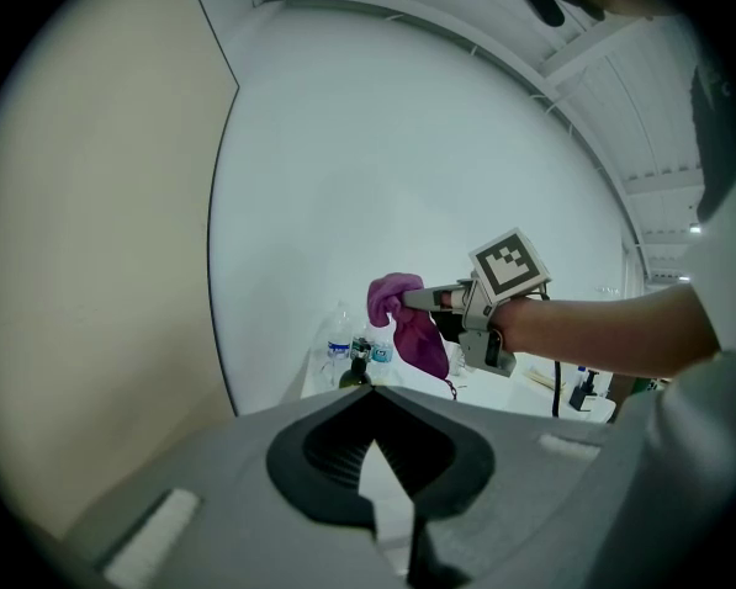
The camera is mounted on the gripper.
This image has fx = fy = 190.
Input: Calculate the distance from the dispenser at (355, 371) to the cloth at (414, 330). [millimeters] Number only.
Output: 127
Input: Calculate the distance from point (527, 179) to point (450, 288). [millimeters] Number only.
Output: 1020
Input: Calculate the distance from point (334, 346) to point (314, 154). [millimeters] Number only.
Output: 612
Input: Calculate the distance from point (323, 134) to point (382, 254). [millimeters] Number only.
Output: 472
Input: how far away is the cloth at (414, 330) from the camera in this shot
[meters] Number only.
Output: 0.282
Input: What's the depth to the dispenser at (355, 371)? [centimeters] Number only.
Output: 31.3
